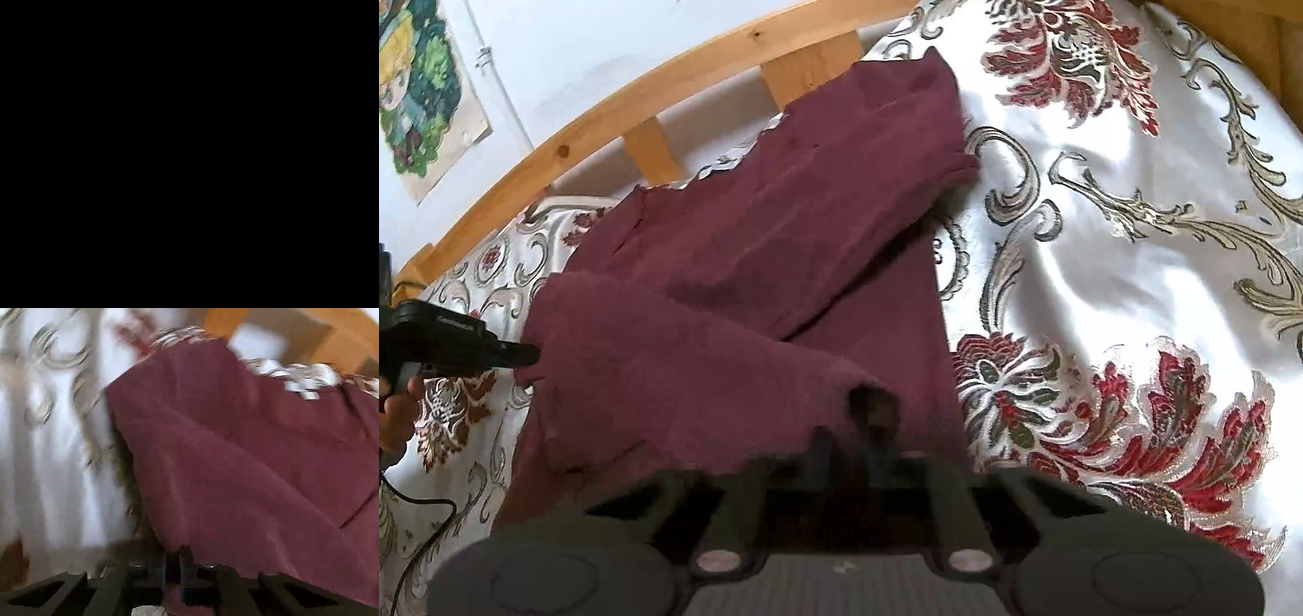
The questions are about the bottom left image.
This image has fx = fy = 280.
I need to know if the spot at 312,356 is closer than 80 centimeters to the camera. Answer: Yep
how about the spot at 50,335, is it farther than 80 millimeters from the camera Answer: Yep
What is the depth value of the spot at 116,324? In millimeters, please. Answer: Somewhere near 225 millimeters.
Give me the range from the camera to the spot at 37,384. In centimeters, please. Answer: I'd say 16.5 centimeters.
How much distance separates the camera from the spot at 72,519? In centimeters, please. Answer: Depth: 16.0 centimeters.
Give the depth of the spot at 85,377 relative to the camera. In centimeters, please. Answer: Close to 19.6 centimeters.
